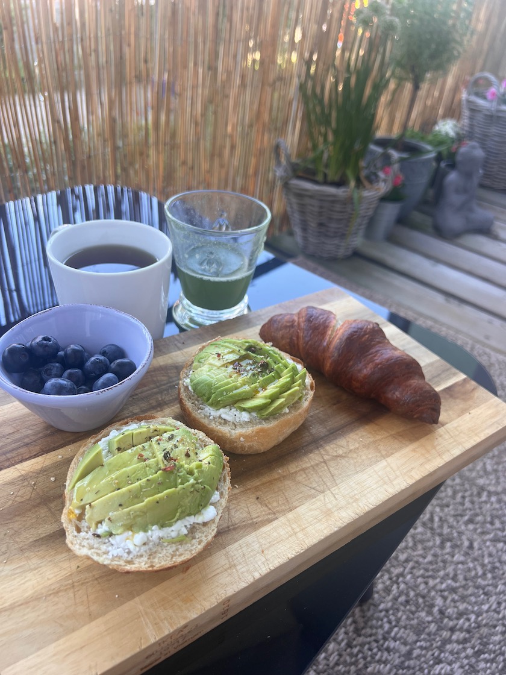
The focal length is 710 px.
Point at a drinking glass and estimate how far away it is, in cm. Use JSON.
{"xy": [214, 253], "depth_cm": 55.4}
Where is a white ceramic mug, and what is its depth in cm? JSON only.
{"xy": [114, 285], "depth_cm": 47.6}
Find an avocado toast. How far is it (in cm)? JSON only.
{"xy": [145, 494], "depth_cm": 38.6}
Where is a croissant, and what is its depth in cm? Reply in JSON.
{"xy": [355, 359], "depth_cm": 51.9}
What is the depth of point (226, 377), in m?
0.470
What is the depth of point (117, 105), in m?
0.709
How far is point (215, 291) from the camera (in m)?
0.566
